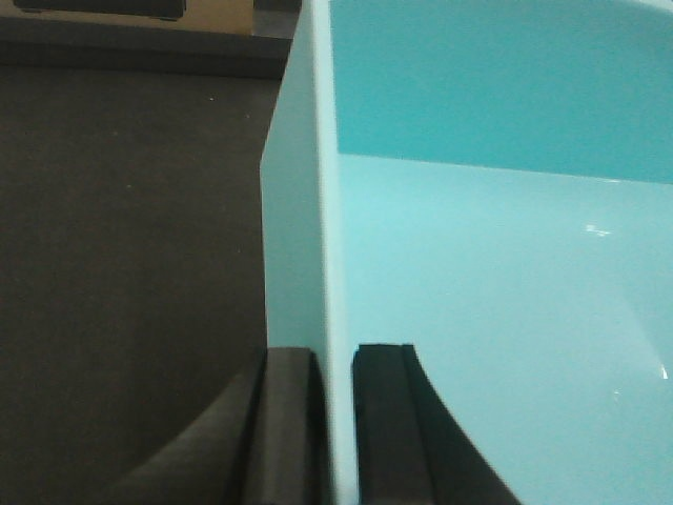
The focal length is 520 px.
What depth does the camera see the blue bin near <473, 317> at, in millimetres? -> From the viewpoint of this photo, the blue bin near <473, 317> is 229 mm away.
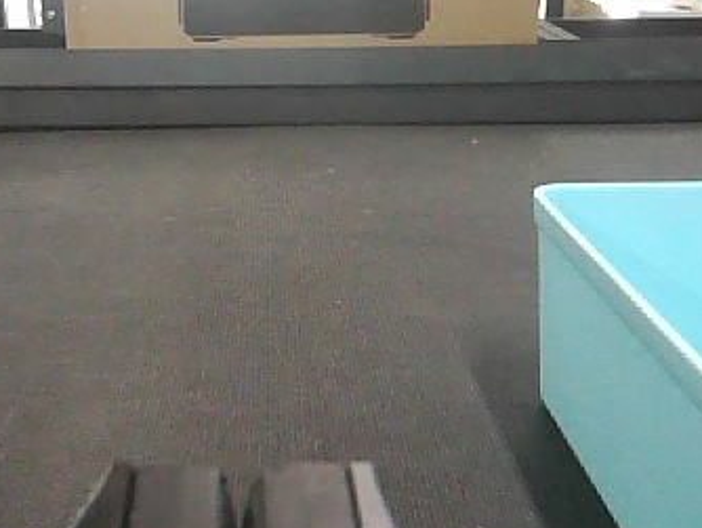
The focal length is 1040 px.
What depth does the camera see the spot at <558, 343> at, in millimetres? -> From the viewpoint of this photo, the spot at <558, 343> is 454 mm away.
